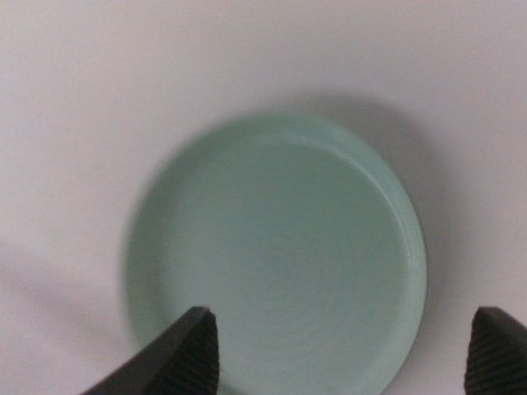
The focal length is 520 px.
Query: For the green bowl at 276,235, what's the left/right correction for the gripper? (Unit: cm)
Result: left 2.9
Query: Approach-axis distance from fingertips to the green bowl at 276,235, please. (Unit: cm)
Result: 18.2
